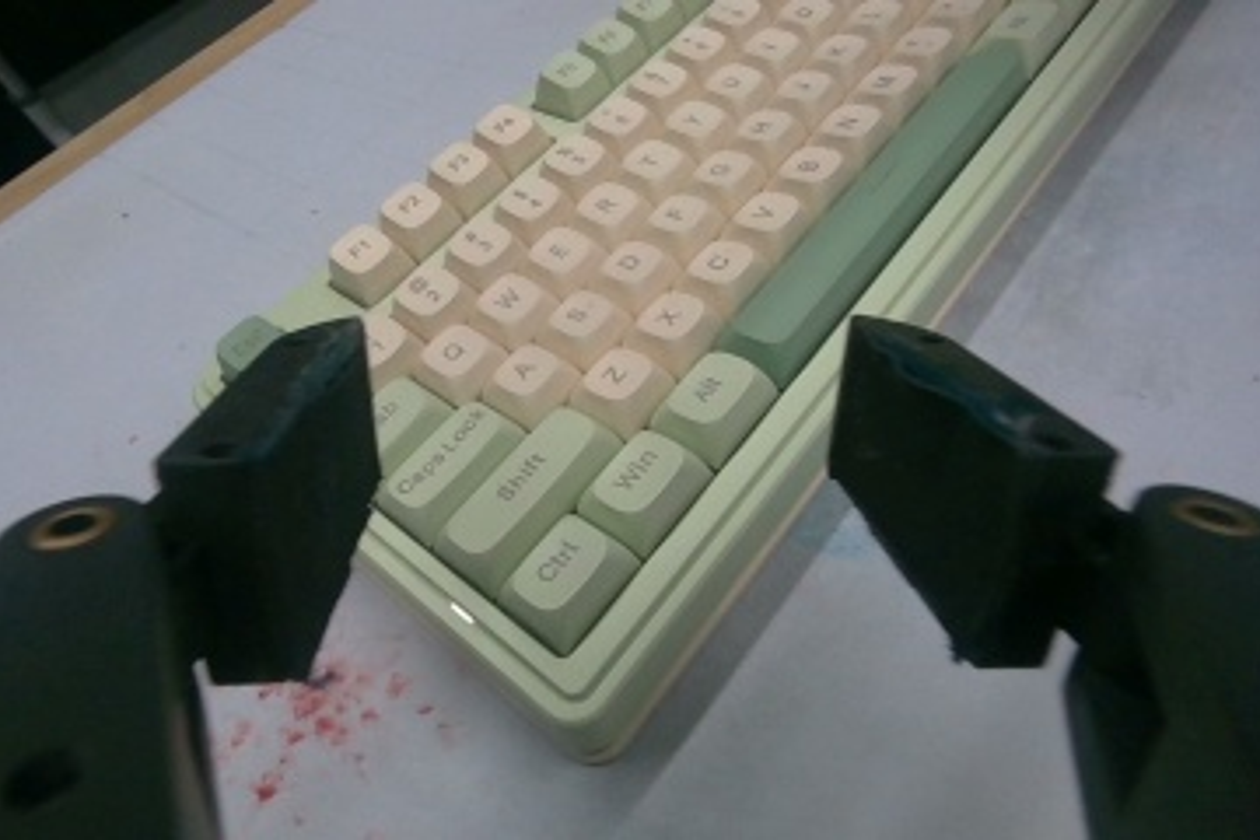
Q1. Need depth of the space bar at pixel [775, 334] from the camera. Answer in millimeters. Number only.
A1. 159

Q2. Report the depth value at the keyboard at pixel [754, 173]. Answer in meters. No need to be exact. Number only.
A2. 0.19

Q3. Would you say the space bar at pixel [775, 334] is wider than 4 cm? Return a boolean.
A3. false

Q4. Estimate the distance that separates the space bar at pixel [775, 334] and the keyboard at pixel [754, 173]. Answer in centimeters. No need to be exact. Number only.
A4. 5

